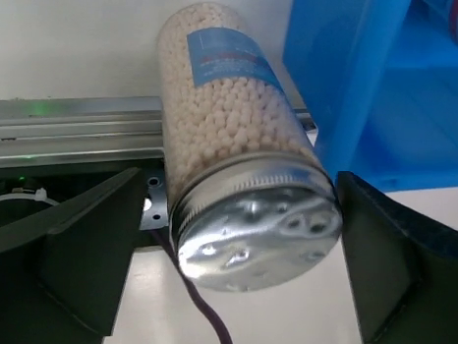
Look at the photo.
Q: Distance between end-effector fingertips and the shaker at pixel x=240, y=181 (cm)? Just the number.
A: 4
